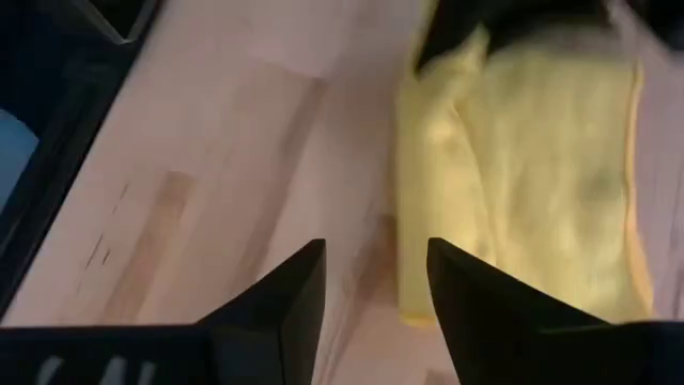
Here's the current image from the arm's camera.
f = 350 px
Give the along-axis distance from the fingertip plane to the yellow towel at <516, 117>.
Close to 8.2 cm.

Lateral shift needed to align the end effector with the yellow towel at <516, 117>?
7.6 cm to the right.

